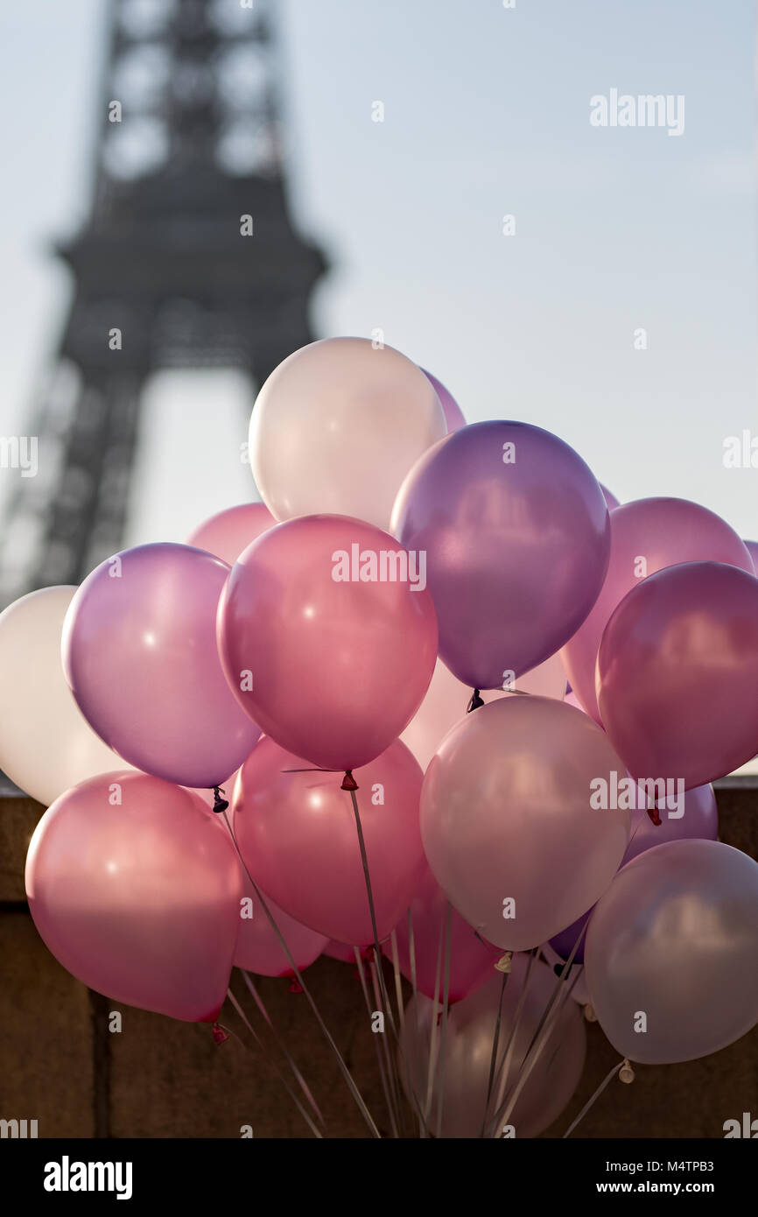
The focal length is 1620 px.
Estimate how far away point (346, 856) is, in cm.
171.0
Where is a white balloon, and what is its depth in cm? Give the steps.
Position in the image: (342, 428)
Endpoints: (262, 495), (417, 368)
Apparent span = sqrt((417 - 262)**2 + (495 - 368)**2) = 200 px
True span ~ 23.0 cm
Depth = focal length * true span / apparent span = 1620 * 23.0 / 200 = 186.3 cm
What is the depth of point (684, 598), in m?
1.641
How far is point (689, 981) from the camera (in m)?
1.684
